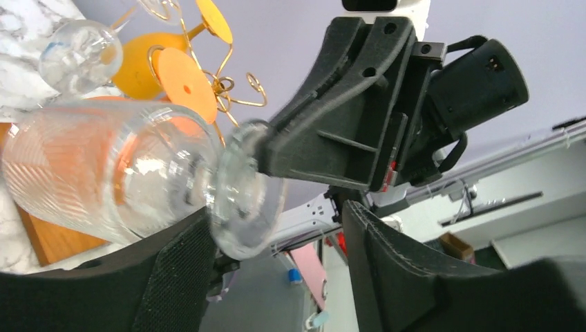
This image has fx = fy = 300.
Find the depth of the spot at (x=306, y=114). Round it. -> 6 in
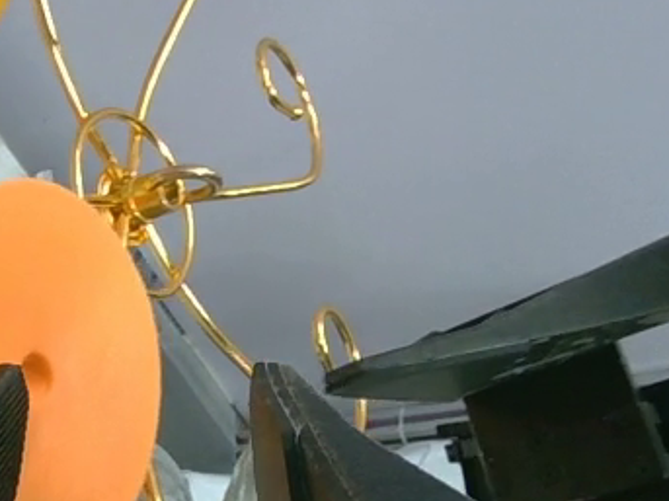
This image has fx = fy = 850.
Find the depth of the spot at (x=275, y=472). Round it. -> 5 in
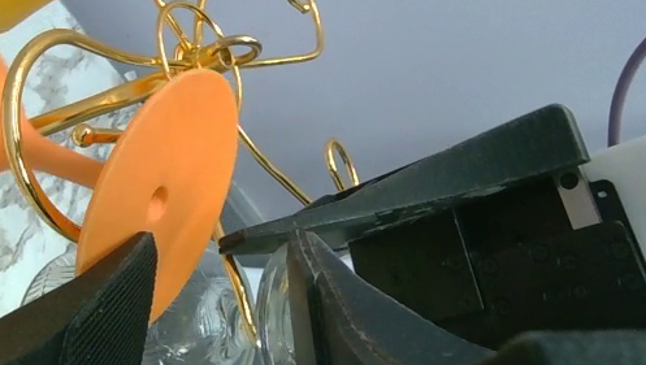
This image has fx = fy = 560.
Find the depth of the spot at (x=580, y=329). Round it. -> 8 in
